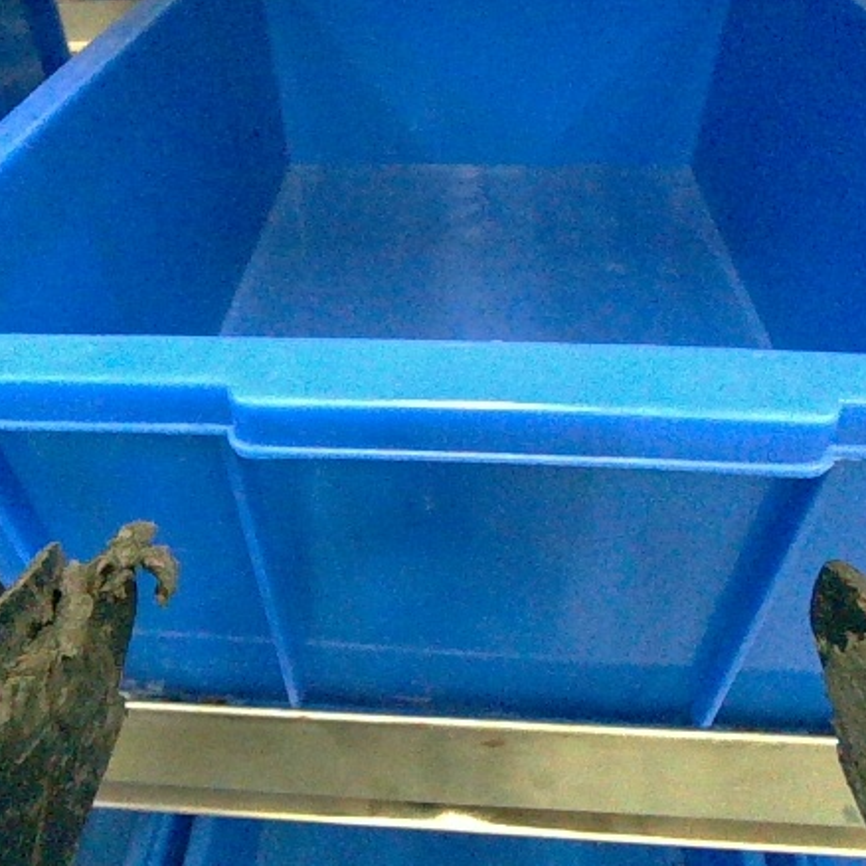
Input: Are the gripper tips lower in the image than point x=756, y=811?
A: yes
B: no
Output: B
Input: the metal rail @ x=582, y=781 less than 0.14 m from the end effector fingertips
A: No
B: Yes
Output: A
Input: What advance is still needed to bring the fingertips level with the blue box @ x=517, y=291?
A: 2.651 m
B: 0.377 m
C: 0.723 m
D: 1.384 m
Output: B
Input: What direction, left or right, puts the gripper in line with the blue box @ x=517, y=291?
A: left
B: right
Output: B
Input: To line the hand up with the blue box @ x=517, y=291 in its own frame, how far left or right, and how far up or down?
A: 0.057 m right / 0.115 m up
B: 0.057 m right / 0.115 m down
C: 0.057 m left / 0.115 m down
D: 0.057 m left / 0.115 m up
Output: B
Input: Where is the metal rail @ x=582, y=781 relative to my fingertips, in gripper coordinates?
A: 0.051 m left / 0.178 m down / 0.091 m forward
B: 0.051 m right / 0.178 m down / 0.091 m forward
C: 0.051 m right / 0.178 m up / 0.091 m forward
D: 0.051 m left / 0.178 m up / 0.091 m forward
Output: B
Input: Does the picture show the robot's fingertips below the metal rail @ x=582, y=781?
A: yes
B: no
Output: B
